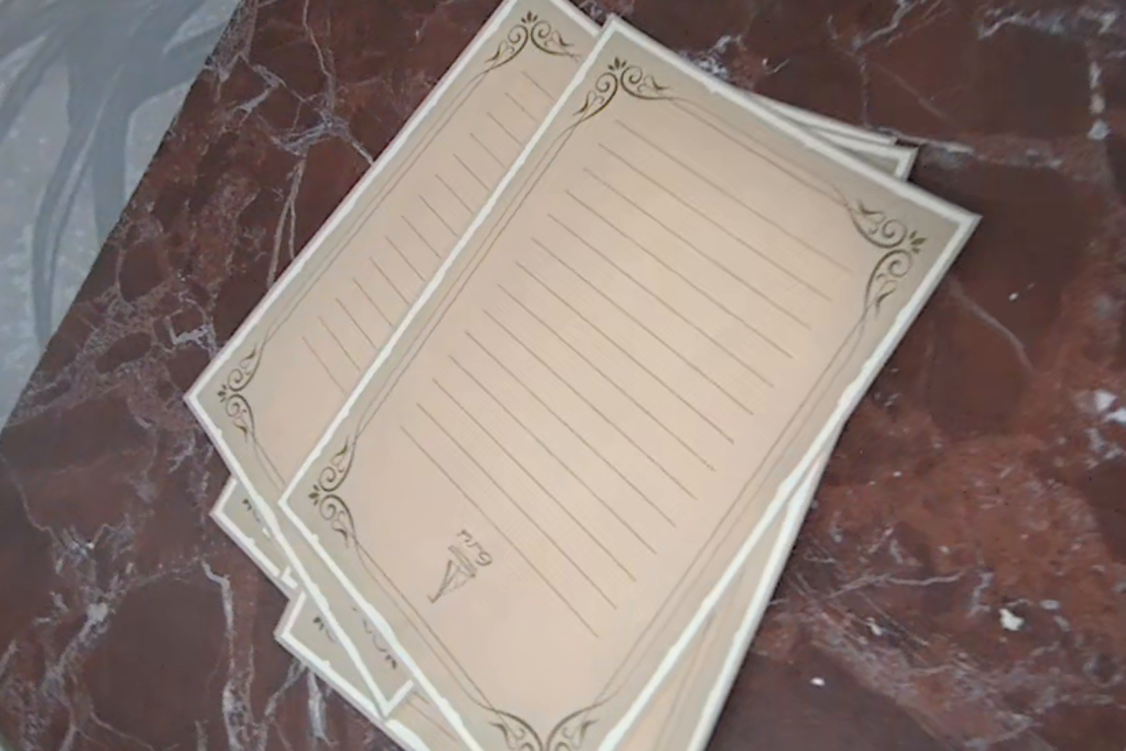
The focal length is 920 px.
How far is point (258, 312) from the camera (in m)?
0.449
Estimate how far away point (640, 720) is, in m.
0.325
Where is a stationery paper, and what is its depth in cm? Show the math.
Pixel: (629, 362)
Opposite edges: (411, 675), (795, 127)
Size in the image = sqrt((795 - 411)^2 + (675 - 127)^2) = 669 px
Physical size ≈ 25.4 cm
Distance = focal length * physical size / size in the image = 920 * 25.4 / 669 = 34.9 cm
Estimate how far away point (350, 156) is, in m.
0.459
